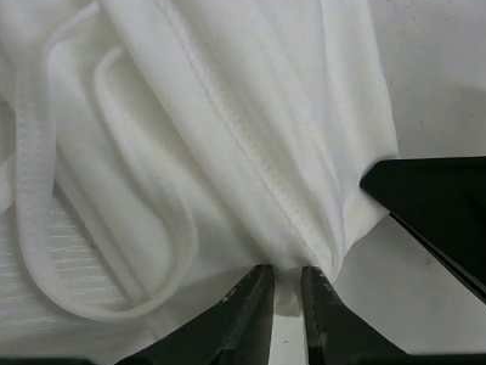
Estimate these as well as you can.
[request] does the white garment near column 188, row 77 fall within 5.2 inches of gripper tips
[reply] Yes.
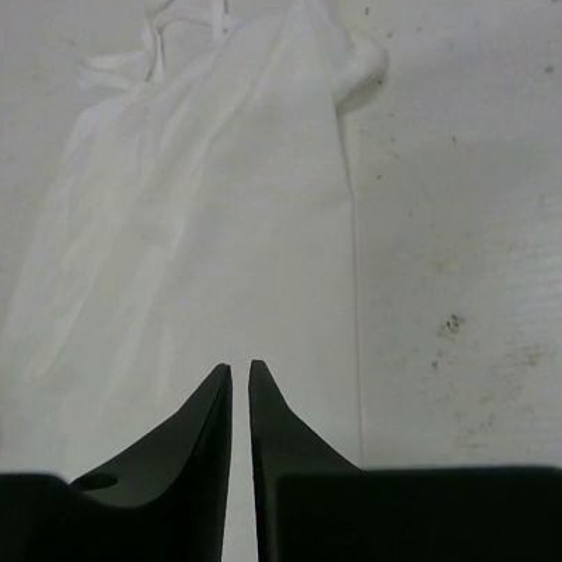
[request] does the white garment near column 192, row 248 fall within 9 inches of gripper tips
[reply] Yes.
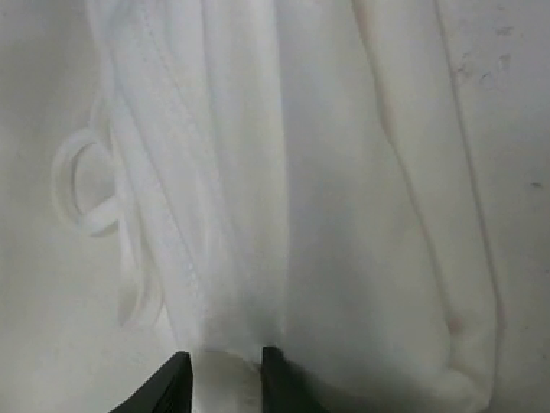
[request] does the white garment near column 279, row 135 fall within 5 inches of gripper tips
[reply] Yes.
